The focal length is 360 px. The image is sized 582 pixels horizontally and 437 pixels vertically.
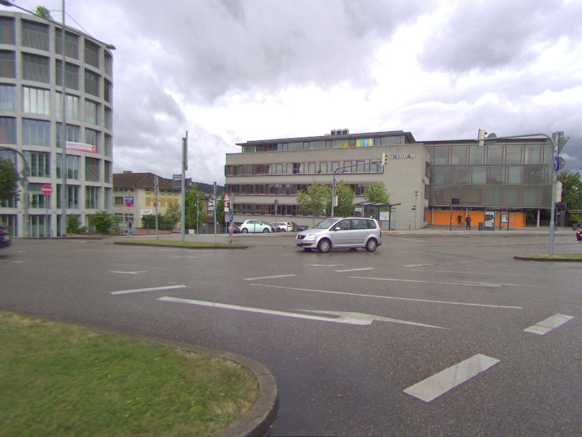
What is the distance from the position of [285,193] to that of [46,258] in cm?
4751

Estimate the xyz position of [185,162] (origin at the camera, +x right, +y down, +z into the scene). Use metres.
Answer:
(-5.14, -2.62, 17.73)

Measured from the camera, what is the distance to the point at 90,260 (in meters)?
11.0

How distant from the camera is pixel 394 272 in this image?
989 cm

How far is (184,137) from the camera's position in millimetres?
17813

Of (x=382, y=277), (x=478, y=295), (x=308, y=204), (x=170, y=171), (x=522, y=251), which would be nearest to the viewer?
(x=478, y=295)

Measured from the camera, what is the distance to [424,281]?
851 cm

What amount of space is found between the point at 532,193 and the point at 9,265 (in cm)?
6577

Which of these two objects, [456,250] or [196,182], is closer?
[456,250]

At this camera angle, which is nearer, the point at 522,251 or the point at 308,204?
the point at 522,251

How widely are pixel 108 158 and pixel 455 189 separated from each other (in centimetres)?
5438

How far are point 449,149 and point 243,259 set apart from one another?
56694 millimetres

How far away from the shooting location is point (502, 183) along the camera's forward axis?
2260 inches

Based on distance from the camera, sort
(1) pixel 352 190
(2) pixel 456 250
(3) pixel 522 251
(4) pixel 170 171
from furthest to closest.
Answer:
(1) pixel 352 190, (4) pixel 170 171, (2) pixel 456 250, (3) pixel 522 251

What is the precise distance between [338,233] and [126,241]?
10.7m

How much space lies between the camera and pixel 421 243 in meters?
21.1

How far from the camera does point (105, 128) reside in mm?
50903

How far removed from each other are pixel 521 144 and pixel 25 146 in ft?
228

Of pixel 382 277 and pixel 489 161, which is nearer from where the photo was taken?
pixel 382 277

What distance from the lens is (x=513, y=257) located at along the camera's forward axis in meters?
14.5

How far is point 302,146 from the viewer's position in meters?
56.5

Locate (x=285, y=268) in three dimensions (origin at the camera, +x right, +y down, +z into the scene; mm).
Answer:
(-148, 1380, 10294)

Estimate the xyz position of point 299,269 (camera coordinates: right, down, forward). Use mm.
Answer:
(237, 1368, 9919)
